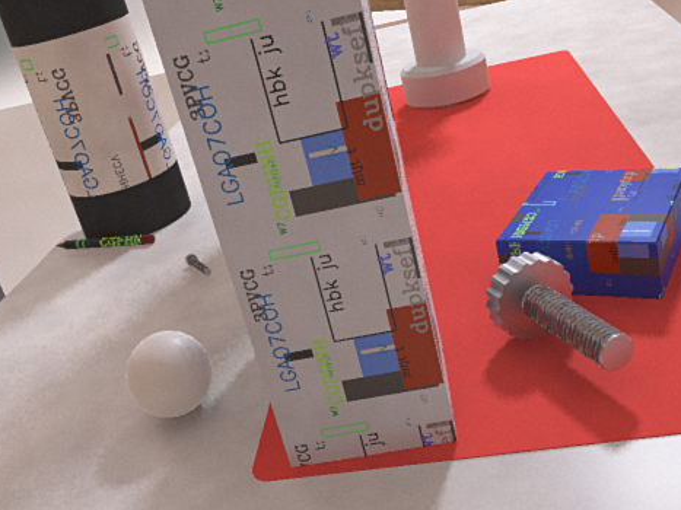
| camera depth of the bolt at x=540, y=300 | 356 mm. |
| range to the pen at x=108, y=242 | 612 mm. |
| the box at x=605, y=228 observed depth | 393 mm. |
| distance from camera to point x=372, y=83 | 266 mm. |
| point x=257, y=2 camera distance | 255 mm. |
